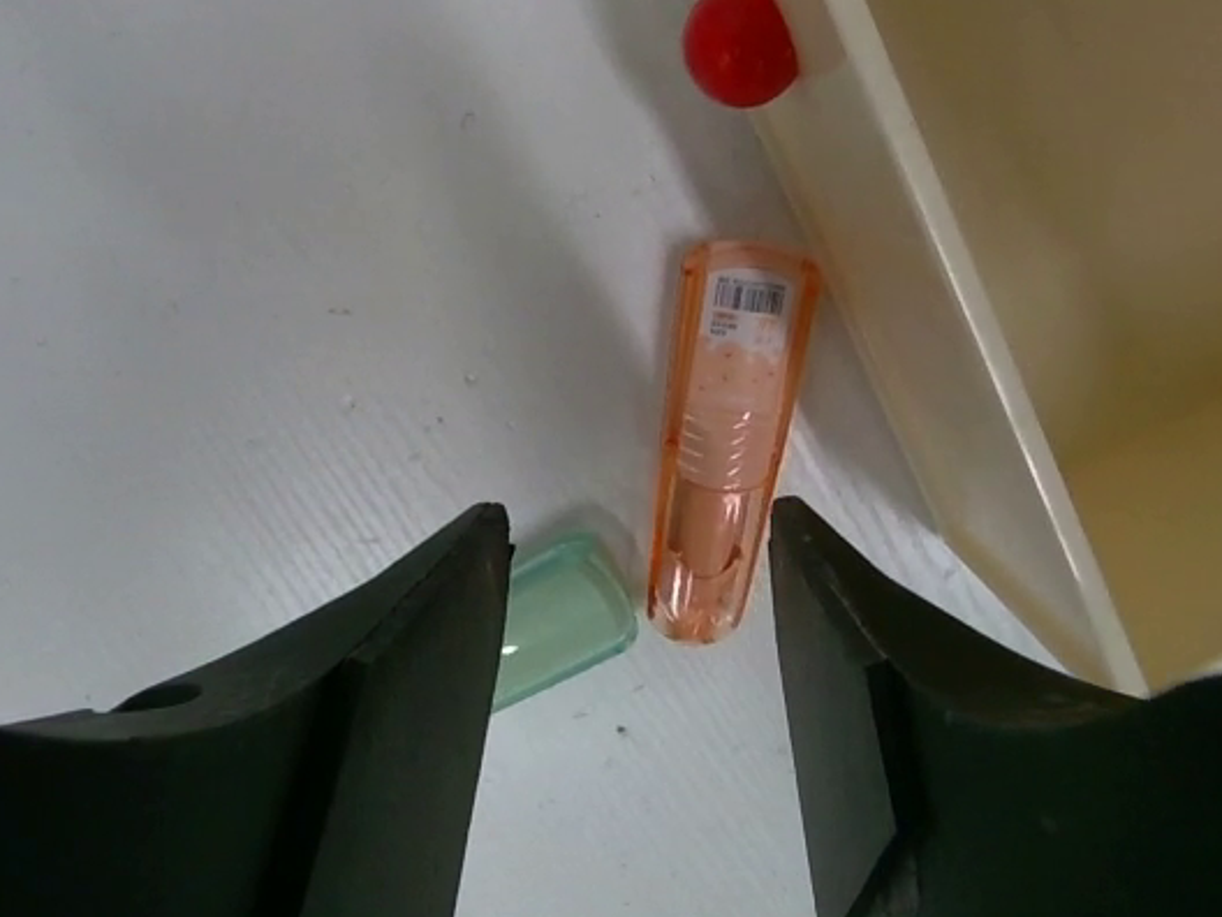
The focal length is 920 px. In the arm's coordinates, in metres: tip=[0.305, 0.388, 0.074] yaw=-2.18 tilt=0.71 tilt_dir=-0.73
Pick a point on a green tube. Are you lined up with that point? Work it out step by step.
Green tube: at (558, 603)
Going straight down, the gripper lands at: (625, 457)
Offset right in the image ≈ -0.014 m
Offset up in the image ≈ -0.027 m
Image right, in the arm's axes = (cos(yaw), sin(yaw)) = (cos(-2.18), sin(-2.18)) = (-0.572, -0.820)
Image up, in the arm's axes = (-sin(yaw), cos(yaw)) = (0.820, -0.572)
Move = offset right · image right + offset up · image up = -0.014 · (-0.572, -0.820) + (-0.027) · (0.820, -0.572) = (-0.014, 0.027) m
Target = tip + move = (0.305, 0.388) + (-0.014, 0.027) = (0.291, 0.415) m
Distance to move = √((-0.014)² + 0.027²) = 0.030 m
Lined up (within 0.02 m)? 0.030 ≥ 0.02, so no
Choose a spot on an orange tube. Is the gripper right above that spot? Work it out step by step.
Orange tube: at (725, 445)
Going straight down, the gripper lands at: (625, 457)
Offset right in the image ≈ 0.019 m
Offset up in the image ≈ 0.004 m
Image right, in the arm's axes = (cos(yaw), sin(yaw)) = (cos(-2.18), sin(-2.18)) = (-0.572, -0.820)
Image up, in the arm's axes = (-sin(yaw), cos(yaw)) = (0.820, -0.572)
Move = offset right · image right + offset up · image up = 0.019 · (-0.572, -0.820) + 0.004 · (0.820, -0.572) = (-0.008, -0.018) m
Target = tip + move = (0.305, 0.388) + (-0.008, -0.018) = (0.297, 0.370) m
Distance to move = √((-0.008)² + (-0.018)²) = 0.01970 m
Lined up (within 0.02 m)? 0.01970 < 0.02, so yes
